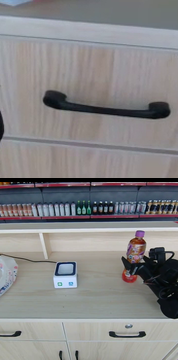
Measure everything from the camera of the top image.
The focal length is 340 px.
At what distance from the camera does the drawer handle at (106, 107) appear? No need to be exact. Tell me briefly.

33cm.

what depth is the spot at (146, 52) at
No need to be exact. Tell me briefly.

I'd say 31cm.

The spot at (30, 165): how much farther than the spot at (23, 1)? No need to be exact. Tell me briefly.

11cm more distance.

